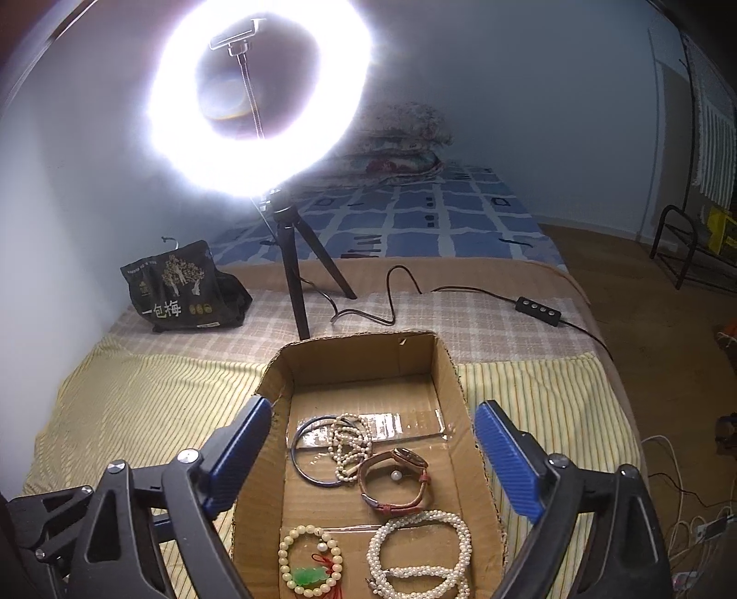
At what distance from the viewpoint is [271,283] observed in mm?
510

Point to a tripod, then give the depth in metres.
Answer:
[258, 106], 0.230 metres

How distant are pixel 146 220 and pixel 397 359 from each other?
76.1 cm

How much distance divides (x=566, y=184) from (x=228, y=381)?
179.8cm

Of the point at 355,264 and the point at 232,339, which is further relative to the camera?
the point at 355,264

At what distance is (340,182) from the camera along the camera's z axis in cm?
100.3

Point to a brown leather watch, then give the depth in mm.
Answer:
[396,479], 217 mm

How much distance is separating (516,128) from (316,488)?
1.67 m

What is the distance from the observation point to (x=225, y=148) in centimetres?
26.0

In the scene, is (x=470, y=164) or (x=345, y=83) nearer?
(x=345, y=83)

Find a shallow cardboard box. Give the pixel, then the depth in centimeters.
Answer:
(359, 355), 29.0 centimeters

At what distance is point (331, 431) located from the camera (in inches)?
10.07

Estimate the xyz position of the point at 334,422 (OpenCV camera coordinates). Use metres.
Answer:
(-0.034, 0.098, 0.259)

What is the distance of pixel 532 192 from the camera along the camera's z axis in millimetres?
1306

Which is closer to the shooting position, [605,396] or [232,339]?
[605,396]

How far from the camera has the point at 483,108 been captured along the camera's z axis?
106.5 centimetres

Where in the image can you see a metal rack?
[692, 251]

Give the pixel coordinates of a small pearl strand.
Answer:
(350,445)

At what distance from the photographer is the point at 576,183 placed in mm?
1175

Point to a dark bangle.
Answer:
(304, 452)

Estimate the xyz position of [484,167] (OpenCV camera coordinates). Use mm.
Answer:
(578, -768, 1197)

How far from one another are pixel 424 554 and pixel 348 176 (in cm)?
110.9

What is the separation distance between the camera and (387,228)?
67.4 cm
